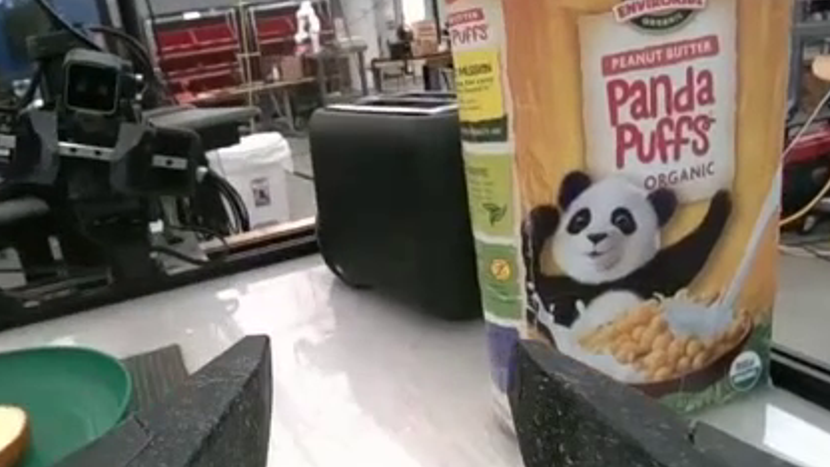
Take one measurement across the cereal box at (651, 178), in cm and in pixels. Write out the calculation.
Physical size ≈ 17.5 cm
Edge pixels: (469, 198), (778, 165)
Size in the image = √((778 − 469)² + (198 − 165)²) = 311 px
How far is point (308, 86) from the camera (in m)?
5.00
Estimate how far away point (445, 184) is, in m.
0.50
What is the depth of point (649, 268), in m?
0.34
